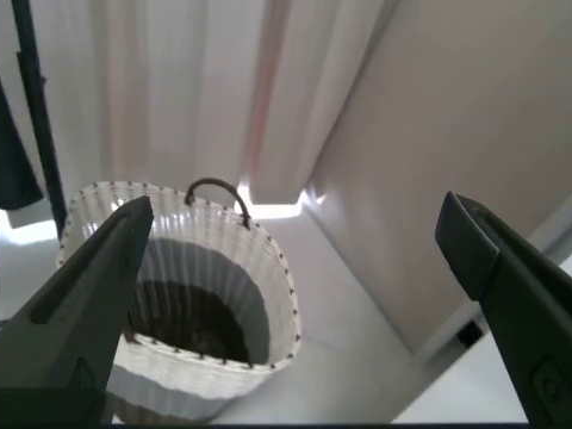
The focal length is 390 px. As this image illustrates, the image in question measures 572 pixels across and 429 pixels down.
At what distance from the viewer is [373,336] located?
1204 mm

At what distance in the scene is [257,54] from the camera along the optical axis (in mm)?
1031

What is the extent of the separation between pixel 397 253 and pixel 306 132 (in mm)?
486

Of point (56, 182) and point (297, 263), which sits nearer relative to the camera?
point (56, 182)

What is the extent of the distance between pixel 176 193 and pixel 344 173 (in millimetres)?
732

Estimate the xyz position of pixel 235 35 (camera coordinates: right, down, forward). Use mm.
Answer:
(-130, -456, 970)

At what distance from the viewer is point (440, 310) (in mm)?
1128

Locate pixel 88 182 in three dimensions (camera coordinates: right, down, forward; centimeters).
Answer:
(-57.2, -9.2, 108.4)

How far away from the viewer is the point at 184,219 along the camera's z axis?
0.852 meters

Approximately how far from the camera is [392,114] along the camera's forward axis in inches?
47.79

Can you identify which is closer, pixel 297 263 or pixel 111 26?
pixel 111 26

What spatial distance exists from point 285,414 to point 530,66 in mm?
1020

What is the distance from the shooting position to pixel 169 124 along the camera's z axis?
1072 millimetres

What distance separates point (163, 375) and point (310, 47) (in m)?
0.905

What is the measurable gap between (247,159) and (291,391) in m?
0.704

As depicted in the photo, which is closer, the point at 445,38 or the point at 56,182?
the point at 56,182

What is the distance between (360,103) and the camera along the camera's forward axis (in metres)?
1.293

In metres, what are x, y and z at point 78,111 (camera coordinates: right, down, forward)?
(-0.531, -0.263, 0.950)

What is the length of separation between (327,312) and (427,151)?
56.9 cm

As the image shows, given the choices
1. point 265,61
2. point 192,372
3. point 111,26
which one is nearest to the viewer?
point 192,372

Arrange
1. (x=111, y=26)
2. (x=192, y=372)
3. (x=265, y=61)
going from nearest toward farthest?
1. (x=192, y=372)
2. (x=111, y=26)
3. (x=265, y=61)

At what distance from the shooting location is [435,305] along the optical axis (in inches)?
44.90

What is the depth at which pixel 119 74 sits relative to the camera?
3.070 ft
